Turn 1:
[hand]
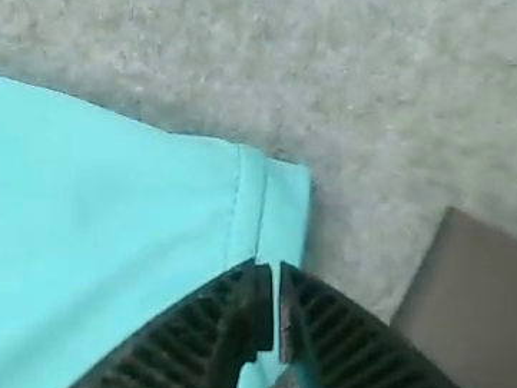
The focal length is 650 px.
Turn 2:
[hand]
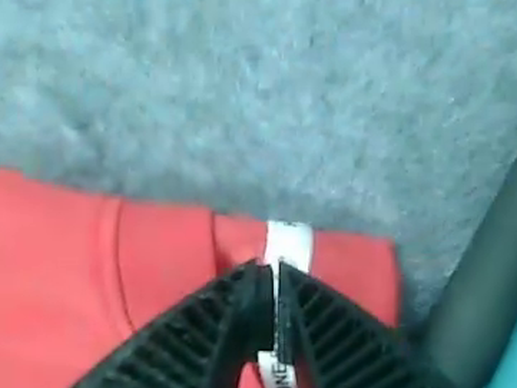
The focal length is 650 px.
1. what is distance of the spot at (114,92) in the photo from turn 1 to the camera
192 mm
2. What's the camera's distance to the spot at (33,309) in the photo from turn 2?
151 mm
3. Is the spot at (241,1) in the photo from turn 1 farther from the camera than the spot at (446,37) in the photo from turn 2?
yes
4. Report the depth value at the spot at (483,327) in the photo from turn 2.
145 mm
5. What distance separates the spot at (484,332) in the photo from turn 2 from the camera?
145 mm
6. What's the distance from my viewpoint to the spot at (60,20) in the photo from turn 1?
188 mm
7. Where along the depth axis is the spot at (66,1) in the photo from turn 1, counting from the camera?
188 mm
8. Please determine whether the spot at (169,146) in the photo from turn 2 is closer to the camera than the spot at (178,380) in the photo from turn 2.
no
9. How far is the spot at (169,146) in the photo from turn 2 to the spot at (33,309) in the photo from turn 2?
47 mm
